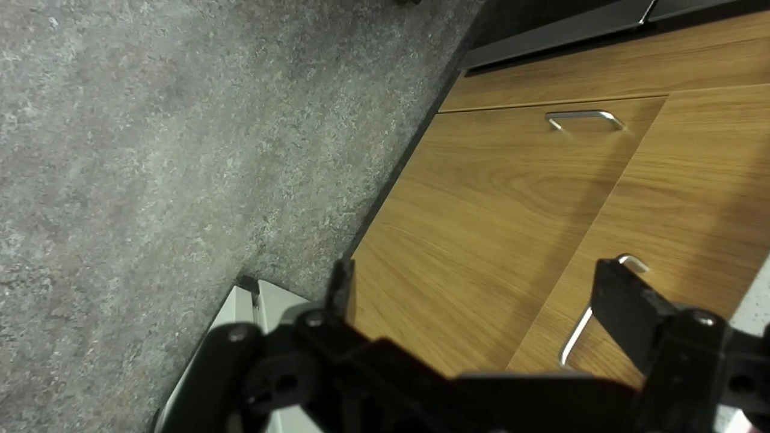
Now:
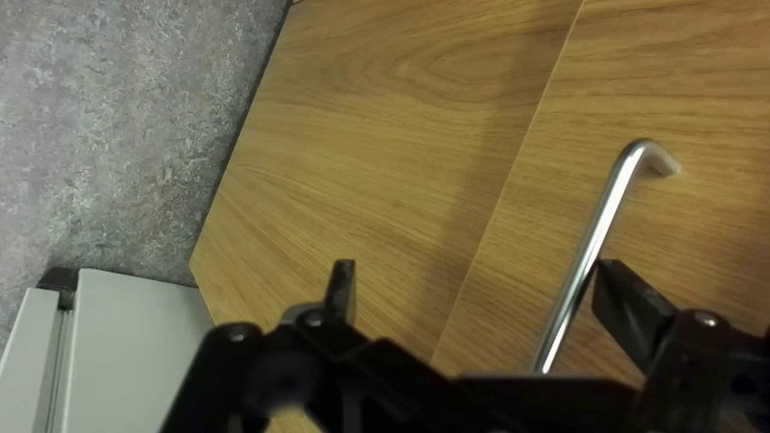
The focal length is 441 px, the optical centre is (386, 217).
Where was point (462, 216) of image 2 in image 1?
[541, 279]
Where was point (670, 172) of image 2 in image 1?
[644, 270]
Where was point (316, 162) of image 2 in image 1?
[448, 232]
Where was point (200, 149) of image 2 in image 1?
[351, 206]
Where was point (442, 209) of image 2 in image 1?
[530, 274]
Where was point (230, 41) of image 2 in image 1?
[386, 131]
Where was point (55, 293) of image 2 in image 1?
[249, 293]
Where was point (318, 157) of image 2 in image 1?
[449, 229]
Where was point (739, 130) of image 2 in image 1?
[675, 256]
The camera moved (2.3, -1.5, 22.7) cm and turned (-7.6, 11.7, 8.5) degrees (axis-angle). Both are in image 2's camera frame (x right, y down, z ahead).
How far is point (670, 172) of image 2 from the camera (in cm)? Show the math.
Match in image 1: (644, 270)
Lens distortion: small
With the camera's turn undone = (644, 270) rotated by (7.6, -11.7, -8.5) degrees = (535, 180)
Parallax in x = 535 − 670 = -135 px
Pixels from centre = 535 − 386 = 149 px
Depth = (focal length × move right − pixels from centre × move ahead) ÷ parallax = (441 × 2.3 − 149 × 22.7) ÷ (-135) = (1014.3 − 3382.3) ÷ (-135) = -2368 ÷ (-135) = 17.5 cm
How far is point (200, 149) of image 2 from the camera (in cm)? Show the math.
Match in image 1: (351, 206)
Lens distortion: small
With the camera's turn undone = (351, 206) rotated by (7.6, -11.7, -8.5) degrees = (251, 158)
Parallax in x = 251 − 200 = 51 px
Pixels from centre = 251 − 386 = -135 px
Depth = (focal length × move right − pixels from centre × move ahead) ÷ parallax = (441 × 2.3 − (-135) × 22.7) ÷ 51 = (1014.3 − (-3064.5)) ÷ 51 = 4078.8 ÷ 51 = 80.0 cm
